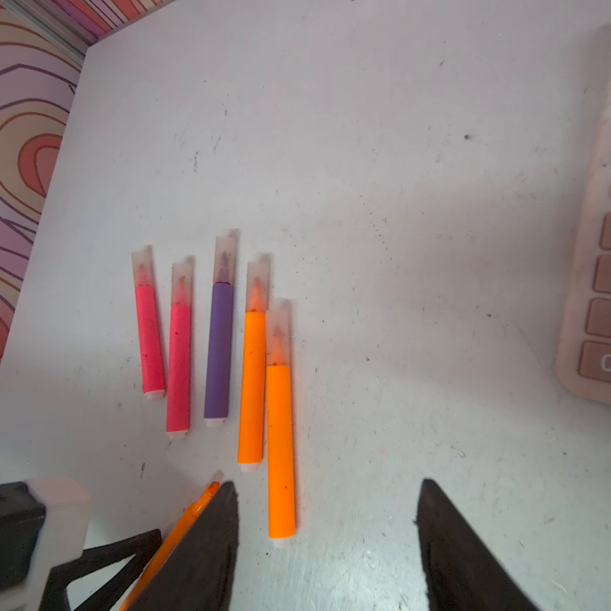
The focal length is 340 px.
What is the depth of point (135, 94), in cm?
41.1
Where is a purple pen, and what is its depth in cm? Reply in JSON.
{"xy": [220, 325], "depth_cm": 25.6}
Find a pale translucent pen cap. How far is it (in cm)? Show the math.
Location: (179, 268)
Opposite edges: (181, 304), (182, 261)
Span in the image = √((182 - 181)² + (304 - 261)²) = 43 px
Real span ≈ 3.4 cm
Depth = focal length × real span / span in the image = 340 × 3.4 / 43 = 26.9 cm
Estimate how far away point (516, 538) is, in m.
0.156
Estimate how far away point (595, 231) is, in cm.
14.6
